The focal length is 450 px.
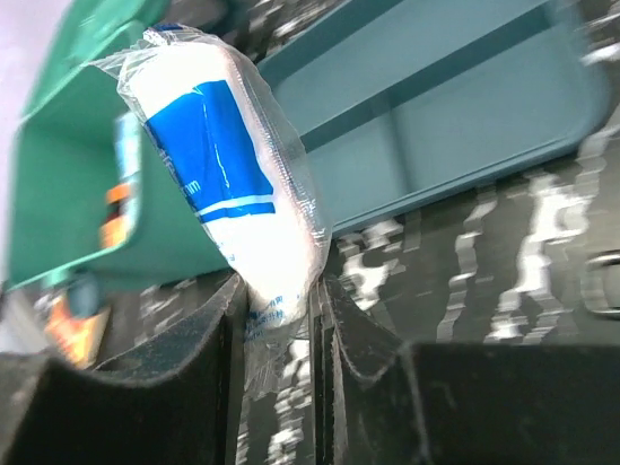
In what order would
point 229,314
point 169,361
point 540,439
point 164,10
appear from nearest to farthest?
1. point 540,439
2. point 169,361
3. point 229,314
4. point 164,10

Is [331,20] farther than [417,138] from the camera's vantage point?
Yes

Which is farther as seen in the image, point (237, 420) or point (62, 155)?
point (62, 155)

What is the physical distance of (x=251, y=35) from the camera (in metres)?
0.406

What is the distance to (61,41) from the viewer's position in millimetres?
464

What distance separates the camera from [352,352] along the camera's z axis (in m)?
0.079

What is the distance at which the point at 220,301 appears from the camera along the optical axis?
111 mm

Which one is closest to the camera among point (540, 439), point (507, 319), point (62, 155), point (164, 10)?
point (540, 439)

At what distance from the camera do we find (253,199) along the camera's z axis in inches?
4.74

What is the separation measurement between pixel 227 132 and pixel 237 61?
0.022m

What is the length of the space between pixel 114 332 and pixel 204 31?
1.086 feet

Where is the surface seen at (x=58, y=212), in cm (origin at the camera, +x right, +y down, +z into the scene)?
(-24.5, -1.9, 42.7)

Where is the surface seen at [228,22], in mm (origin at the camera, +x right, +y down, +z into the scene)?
(-75, -193, 404)

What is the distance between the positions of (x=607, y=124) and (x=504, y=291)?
0.099 m

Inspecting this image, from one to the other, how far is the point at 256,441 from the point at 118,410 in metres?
0.325

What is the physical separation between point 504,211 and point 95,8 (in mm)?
468

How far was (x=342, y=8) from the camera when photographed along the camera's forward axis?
308 millimetres

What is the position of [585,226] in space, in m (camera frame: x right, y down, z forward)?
(0.138, -0.003, 0.222)

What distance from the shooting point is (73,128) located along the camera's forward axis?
41.5 cm

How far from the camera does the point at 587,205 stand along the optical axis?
8.76 inches

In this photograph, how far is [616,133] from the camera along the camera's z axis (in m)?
0.219

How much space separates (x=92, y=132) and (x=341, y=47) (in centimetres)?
25.8

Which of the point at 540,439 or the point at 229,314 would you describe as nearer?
the point at 540,439
